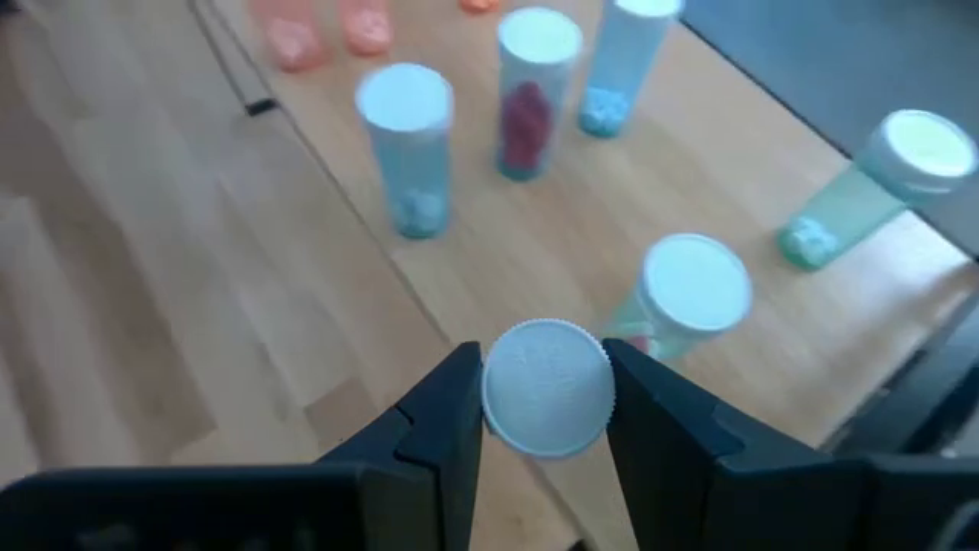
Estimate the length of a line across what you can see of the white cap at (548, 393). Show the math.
Actual size ≈ 2.5 cm
Endpoints: (548, 320), (548, 456)
Size in pixels = 456 − 320 = 136 px
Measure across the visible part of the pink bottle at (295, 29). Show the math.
Actual size ≈ 2.3 cm
Endpoints: (265, 39), (316, 23)
Size in pixels = √((316 − 265)² + (39 − 23)²) = 53 px
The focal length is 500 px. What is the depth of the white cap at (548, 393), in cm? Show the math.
Depth = focal length × actual size ÷ size in pixels = 500 × 2.5 ÷ 136 = 9.2 cm
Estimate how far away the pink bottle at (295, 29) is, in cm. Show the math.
Depth = focal length × actual size ÷ size in pixels = 500 × 2.3 ÷ 53 = 21.7 cm
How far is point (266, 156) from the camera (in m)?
0.38
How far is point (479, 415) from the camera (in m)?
0.09
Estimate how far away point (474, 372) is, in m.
0.09
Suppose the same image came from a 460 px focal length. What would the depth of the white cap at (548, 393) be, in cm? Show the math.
Depth = focal length × actual size ÷ size in pixels = 460 × 2.5 ÷ 136 = 8.5 cm
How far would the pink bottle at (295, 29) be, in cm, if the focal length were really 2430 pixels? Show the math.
Depth = focal length × actual size ÷ size in pixels = 2430 × 2.3 ÷ 53 = 105.5 cm
